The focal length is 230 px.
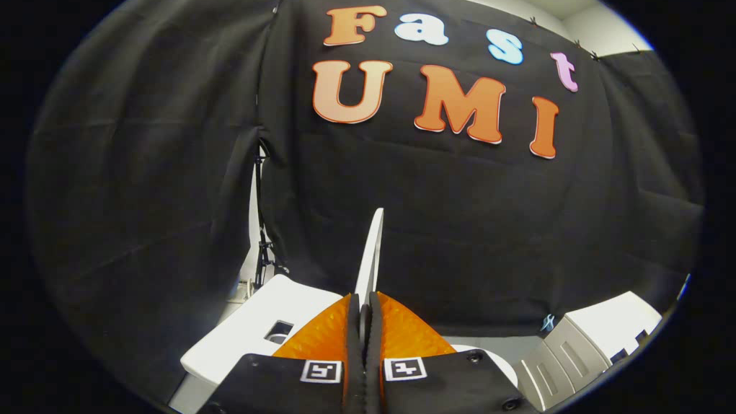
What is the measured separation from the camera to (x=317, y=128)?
1089 mm

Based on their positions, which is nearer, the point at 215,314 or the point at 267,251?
the point at 215,314

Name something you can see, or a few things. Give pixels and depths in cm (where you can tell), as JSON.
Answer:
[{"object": "white toilet tank", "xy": [249, 333], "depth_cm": 36.8}, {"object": "white toilet lid", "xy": [373, 250]}]

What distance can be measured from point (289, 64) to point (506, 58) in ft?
3.763

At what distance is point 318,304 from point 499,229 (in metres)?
0.946

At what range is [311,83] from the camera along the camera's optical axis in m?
1.012

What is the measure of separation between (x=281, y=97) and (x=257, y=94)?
0.134m

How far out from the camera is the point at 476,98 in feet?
2.892

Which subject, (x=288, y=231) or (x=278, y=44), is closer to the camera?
(x=278, y=44)

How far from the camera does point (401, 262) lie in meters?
1.215

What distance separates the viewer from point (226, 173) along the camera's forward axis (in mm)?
944

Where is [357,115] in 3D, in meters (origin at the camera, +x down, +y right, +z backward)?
(-0.498, -0.050, -1.021)

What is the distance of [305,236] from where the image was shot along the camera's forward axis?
1375mm

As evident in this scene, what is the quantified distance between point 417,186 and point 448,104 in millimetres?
473

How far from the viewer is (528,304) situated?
1124 mm

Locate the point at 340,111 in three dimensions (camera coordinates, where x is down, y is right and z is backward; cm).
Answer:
(-52.8, -13.2, -103.2)

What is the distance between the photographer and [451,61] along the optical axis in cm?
84.4
